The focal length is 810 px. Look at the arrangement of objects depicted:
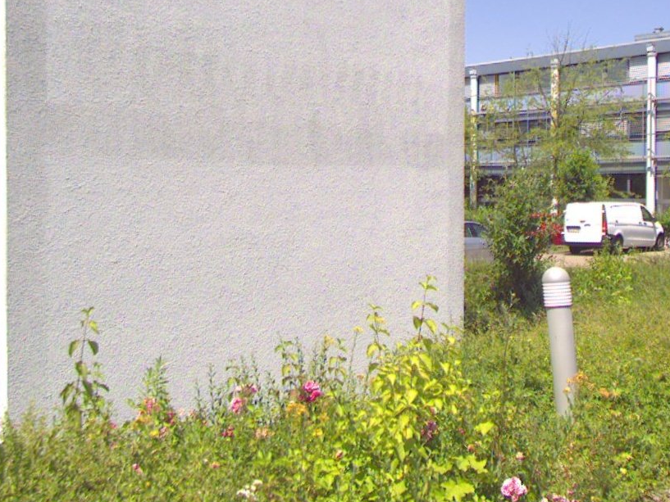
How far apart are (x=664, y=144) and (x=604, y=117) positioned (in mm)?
8054

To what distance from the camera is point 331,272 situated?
8829mm

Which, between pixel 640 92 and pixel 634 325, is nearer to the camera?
pixel 634 325

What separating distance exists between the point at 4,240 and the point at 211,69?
95.4 inches

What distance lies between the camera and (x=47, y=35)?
21.7 feet

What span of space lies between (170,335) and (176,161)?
60.7 inches

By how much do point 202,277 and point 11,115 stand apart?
7.38 ft

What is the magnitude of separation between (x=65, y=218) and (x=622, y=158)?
43458 mm

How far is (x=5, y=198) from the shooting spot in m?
6.55

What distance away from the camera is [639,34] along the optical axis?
171ft

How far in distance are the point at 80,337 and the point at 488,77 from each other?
39.3 metres

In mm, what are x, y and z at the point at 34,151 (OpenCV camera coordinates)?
(-2445, -780, 6624)

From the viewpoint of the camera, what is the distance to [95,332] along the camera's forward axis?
705 cm

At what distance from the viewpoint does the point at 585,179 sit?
105 ft

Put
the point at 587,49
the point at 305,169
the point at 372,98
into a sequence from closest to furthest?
the point at 305,169
the point at 372,98
the point at 587,49

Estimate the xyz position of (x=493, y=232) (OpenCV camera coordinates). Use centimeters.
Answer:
(318, -35, 1624)

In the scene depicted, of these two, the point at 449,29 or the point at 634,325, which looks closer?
the point at 634,325

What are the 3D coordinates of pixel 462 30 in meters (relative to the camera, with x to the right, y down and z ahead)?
(1.61, -2.67, 10.05)

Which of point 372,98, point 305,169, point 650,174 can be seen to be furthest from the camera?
point 650,174

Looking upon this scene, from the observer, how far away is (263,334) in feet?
27.1

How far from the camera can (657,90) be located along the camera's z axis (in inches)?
1722

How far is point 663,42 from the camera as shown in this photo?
4349 centimetres

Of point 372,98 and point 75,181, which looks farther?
point 372,98
